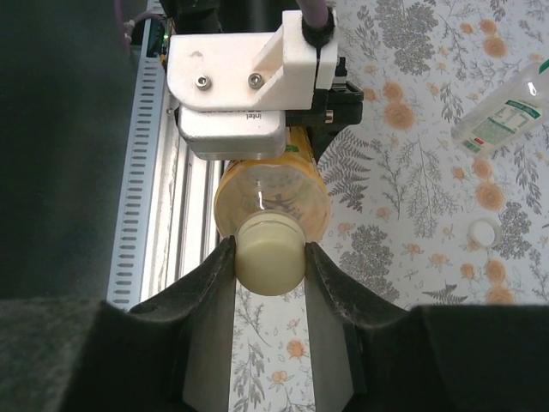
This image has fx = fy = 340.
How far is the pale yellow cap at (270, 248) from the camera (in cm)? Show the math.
Physical size ≈ 3.6 cm
Endpoints: (270, 210), (270, 295)
Size in pixels = 295 - 210 = 85 px
Depth = focal length × physical size / size in pixels = 340 × 3.6 / 85 = 14.4 cm
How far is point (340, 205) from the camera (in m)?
0.461
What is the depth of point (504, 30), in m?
0.560
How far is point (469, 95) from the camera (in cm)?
52.2
